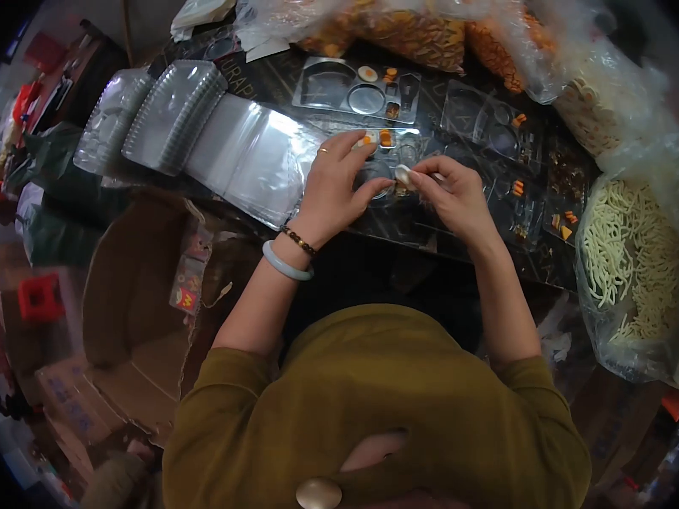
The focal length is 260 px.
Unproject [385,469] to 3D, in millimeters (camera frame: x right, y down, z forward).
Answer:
(31, 154, 137)

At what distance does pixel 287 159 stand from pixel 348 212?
0.163 meters

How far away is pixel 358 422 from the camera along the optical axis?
6.80 inches

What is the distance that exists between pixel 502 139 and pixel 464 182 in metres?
0.217

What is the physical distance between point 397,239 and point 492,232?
0.488ft

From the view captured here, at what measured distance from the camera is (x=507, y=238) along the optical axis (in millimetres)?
357

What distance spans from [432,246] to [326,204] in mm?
183

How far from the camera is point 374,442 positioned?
0.516ft

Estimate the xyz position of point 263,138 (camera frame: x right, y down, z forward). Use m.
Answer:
(-0.125, -0.188, 0.381)

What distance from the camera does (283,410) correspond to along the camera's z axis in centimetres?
18.3

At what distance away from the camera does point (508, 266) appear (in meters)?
0.259

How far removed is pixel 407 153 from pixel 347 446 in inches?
15.00

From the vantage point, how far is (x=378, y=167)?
1.228 feet

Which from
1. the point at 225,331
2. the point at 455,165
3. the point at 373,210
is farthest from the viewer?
the point at 373,210

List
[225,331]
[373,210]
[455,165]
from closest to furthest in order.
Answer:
[455,165] → [225,331] → [373,210]

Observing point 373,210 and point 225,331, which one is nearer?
point 225,331

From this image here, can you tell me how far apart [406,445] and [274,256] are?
23.7 centimetres

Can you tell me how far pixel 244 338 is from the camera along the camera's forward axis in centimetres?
29.6

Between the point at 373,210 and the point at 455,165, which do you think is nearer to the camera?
the point at 455,165

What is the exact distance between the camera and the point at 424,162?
276mm

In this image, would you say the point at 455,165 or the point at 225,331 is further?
the point at 225,331

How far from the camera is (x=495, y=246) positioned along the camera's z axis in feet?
0.833

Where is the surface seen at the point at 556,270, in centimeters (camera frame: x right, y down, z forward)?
(39.1, 2.8, 34.9)
